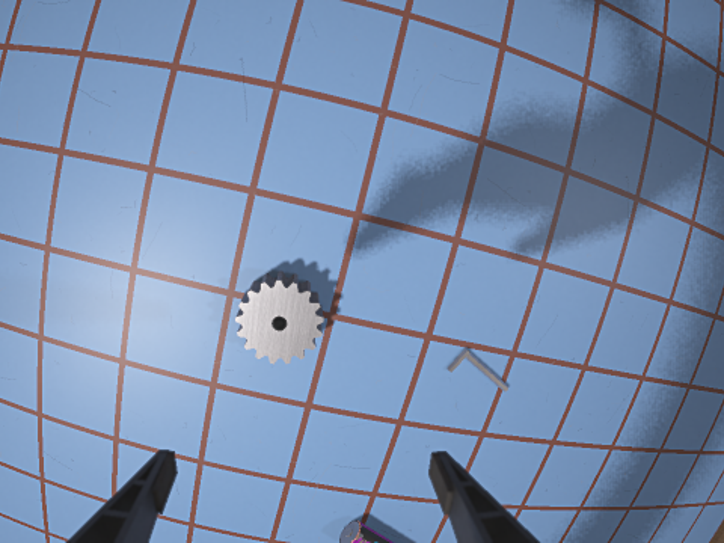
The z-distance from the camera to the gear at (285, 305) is twenty-four centimetres.
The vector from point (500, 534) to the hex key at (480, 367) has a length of eighteen centimetres.
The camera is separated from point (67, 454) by twenty-seven centimetres.
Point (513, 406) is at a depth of thirty centimetres.
